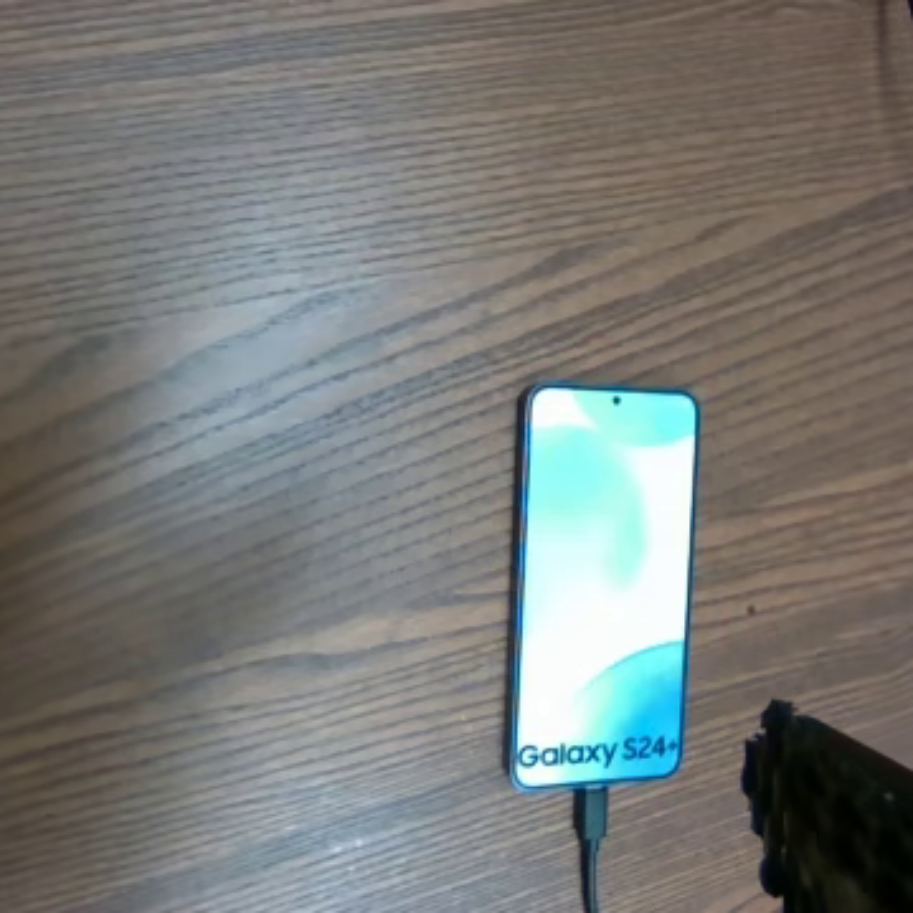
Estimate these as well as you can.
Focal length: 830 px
Input: what depth is the phone at
Output: About 12.6 in.
Input: Okay, and how long is the phone?
Output: About 6.2 in.
